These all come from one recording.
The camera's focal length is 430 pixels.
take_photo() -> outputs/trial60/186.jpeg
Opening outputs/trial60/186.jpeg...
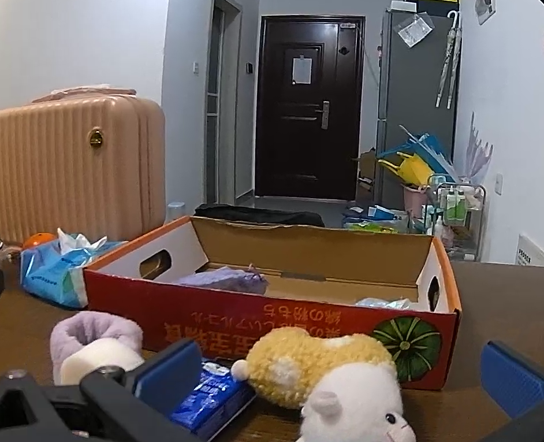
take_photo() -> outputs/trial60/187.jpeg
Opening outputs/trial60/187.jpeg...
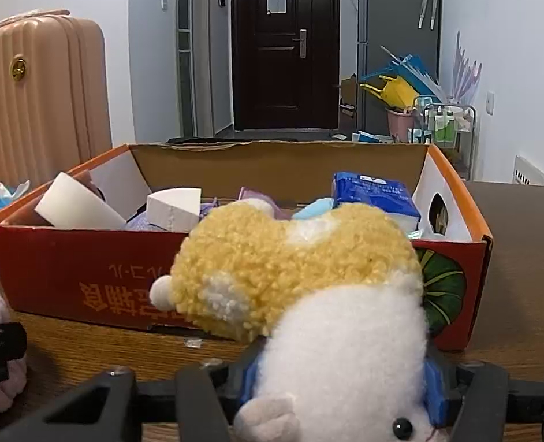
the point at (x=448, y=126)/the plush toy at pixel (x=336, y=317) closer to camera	the plush toy at pixel (x=336, y=317)
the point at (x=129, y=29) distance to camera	2522 millimeters
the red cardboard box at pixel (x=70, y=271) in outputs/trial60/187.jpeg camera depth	253 millimeters
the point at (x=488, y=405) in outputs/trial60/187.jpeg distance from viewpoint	70 millimeters
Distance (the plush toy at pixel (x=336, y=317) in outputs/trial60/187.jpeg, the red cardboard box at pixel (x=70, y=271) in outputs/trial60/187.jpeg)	201 millimeters
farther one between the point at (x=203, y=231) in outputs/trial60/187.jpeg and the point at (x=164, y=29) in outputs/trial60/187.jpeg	the point at (x=164, y=29) in outputs/trial60/187.jpeg
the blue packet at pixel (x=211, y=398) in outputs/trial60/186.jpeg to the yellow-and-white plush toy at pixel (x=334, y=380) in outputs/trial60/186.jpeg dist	90 millimeters
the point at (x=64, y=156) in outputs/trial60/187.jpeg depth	479 millimeters
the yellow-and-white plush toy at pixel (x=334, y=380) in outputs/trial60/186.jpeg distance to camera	234 millimeters
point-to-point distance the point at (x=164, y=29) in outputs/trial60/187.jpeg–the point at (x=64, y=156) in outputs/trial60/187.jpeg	2980 millimeters
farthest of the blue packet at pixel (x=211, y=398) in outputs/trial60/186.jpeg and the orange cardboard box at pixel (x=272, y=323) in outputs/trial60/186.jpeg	the orange cardboard box
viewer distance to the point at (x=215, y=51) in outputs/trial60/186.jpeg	3902 millimeters
